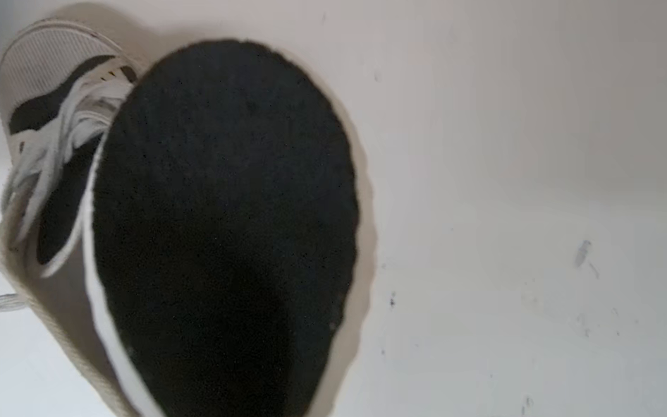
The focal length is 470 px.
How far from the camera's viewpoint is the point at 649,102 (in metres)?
0.291

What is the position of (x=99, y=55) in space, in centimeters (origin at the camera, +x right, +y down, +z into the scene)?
(-13.9, -8.5, 26.0)

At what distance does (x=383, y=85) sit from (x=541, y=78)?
0.084 metres

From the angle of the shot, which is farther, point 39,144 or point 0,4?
point 0,4

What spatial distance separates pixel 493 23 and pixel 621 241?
0.420 feet

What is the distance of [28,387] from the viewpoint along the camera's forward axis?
265 mm

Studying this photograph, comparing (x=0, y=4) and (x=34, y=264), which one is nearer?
(x=34, y=264)

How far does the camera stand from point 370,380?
0.261 metres

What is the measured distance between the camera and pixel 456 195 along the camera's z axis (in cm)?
27.4

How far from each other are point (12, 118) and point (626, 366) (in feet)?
1.141

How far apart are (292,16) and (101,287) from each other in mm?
260

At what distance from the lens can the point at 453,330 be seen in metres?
0.264

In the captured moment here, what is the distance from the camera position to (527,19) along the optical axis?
0.298m

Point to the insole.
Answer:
(225, 233)

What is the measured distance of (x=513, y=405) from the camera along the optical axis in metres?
0.259

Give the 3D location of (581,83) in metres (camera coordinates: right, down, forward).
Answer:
(0.129, -0.063, 0.293)

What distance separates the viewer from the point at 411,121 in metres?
0.286

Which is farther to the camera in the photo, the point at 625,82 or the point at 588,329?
the point at 625,82
